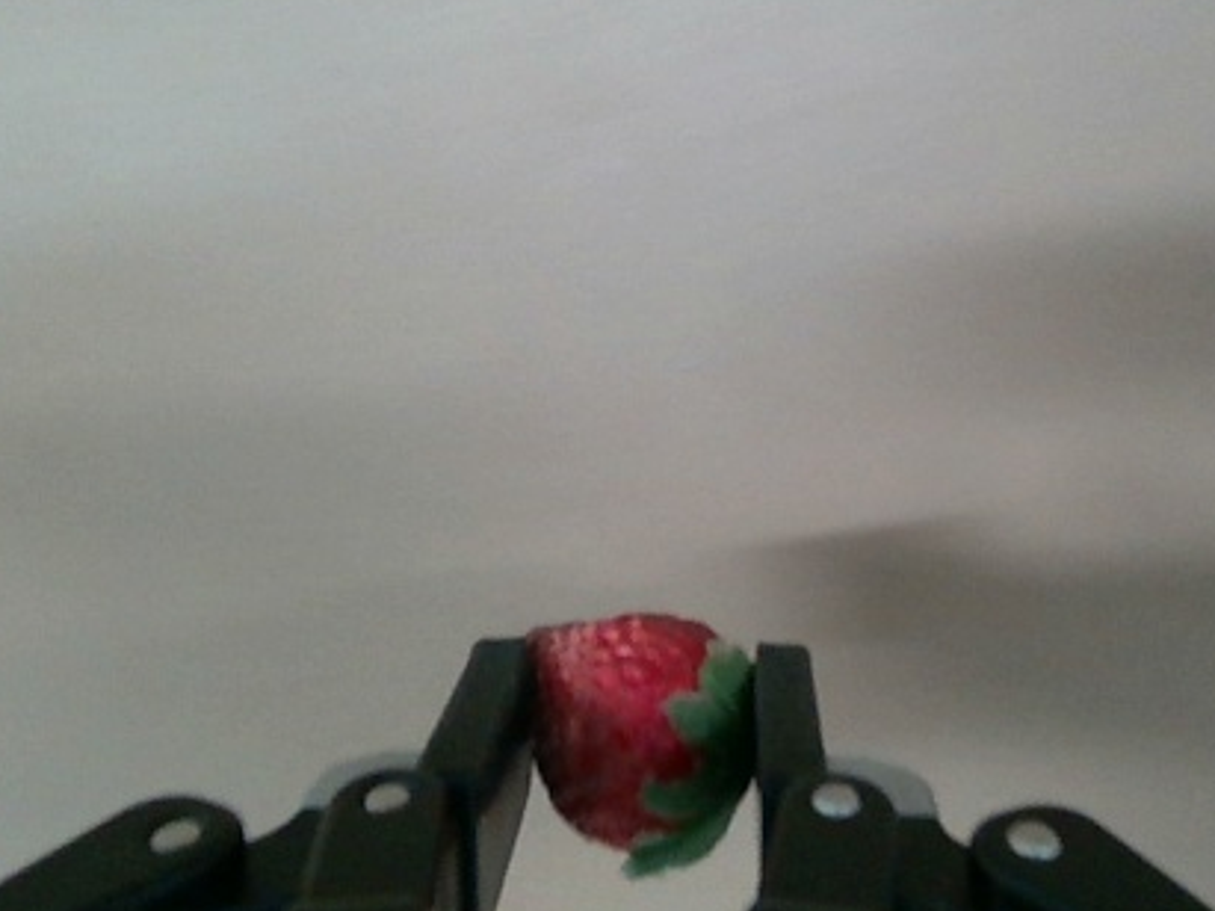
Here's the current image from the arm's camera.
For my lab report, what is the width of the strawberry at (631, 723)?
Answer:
1.1 in
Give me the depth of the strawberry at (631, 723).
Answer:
5.4 in
